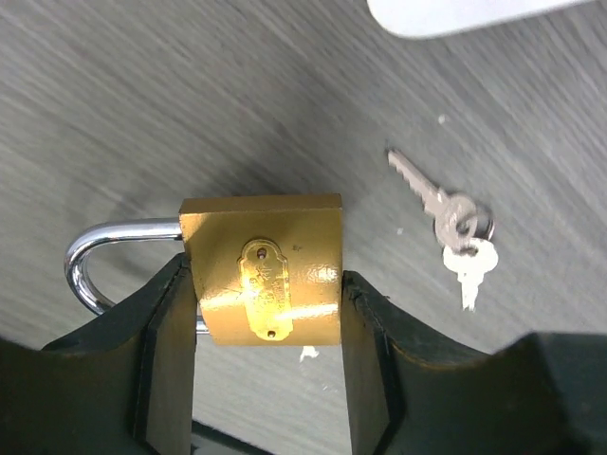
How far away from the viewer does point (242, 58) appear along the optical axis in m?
0.12

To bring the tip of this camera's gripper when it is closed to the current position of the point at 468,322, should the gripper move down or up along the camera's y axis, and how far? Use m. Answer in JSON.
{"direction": "down", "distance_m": 0.025}

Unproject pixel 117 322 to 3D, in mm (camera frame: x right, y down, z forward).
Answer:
(-41, 21, 88)

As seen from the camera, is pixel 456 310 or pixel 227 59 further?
pixel 456 310

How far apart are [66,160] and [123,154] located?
21 millimetres

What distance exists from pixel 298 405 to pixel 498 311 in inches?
4.79

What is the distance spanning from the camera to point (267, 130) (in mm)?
134

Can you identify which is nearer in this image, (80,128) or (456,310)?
(80,128)

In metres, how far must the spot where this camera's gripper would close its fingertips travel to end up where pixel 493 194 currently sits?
0.08

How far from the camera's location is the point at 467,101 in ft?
0.42

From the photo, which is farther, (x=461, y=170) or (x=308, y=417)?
(x=308, y=417)

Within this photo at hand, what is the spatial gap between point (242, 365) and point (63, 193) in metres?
0.12

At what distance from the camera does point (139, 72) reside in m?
0.12

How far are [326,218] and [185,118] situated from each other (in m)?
0.06

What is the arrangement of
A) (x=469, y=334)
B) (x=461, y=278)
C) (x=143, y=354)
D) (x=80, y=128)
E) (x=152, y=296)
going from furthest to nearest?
(x=469, y=334), (x=461, y=278), (x=80, y=128), (x=152, y=296), (x=143, y=354)

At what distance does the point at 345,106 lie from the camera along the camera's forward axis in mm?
129

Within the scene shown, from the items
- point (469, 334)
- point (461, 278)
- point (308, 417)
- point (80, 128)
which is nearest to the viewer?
point (80, 128)

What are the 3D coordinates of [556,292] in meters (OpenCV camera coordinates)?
(0.108, 0.028, 0.179)

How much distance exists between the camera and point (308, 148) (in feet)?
0.45

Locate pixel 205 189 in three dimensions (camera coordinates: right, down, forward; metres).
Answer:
(-0.036, -0.014, 0.147)

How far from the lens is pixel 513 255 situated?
167mm

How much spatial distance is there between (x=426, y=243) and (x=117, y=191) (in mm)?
119

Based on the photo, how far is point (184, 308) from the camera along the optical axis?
0.10 metres

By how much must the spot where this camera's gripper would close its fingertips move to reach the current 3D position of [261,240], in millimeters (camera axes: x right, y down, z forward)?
(-3, -15, -22)

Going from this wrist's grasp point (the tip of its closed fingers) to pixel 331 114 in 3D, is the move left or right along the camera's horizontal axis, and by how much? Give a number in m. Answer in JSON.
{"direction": "right", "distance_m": 0.019}

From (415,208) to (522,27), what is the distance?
0.06 metres

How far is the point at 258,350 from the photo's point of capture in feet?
0.67
